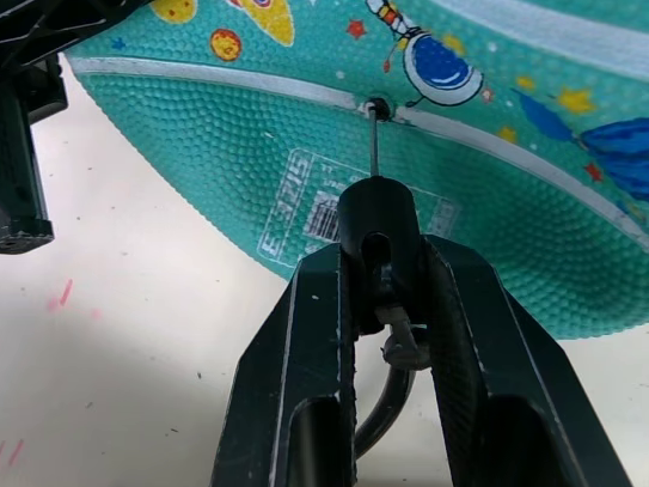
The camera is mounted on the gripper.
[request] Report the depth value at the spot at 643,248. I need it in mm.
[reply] about 85 mm
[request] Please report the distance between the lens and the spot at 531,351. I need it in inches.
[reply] about 2.6 in
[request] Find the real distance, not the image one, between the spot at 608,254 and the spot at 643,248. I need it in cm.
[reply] about 0.9 cm
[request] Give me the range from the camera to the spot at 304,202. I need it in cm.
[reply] about 13.1 cm
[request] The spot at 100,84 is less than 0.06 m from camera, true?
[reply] no
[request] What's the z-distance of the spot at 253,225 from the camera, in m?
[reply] about 0.134 m
